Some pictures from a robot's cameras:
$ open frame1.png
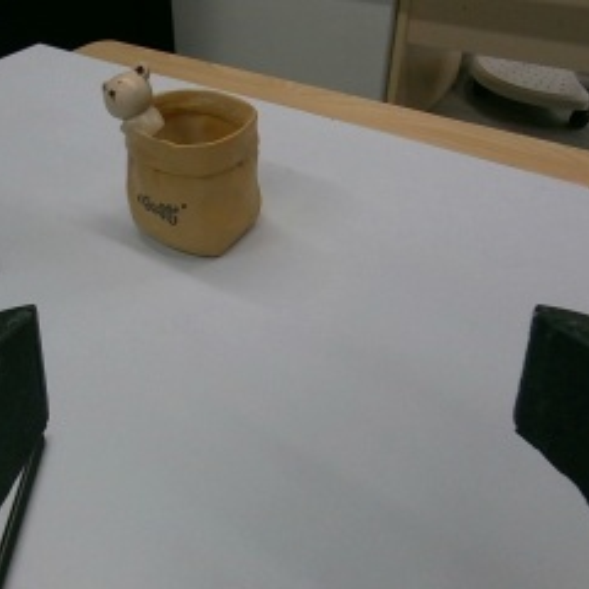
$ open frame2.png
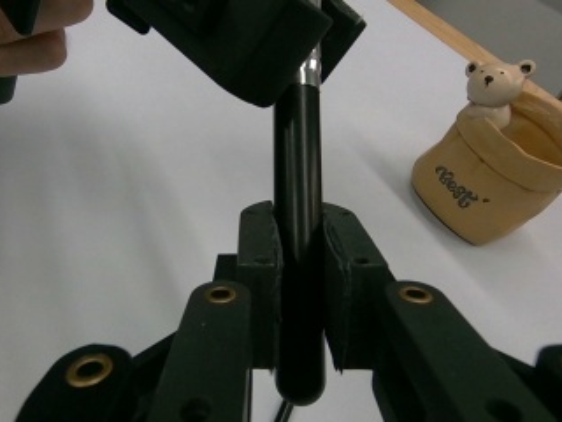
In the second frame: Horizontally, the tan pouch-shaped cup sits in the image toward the right.
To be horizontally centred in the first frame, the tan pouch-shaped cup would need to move right.
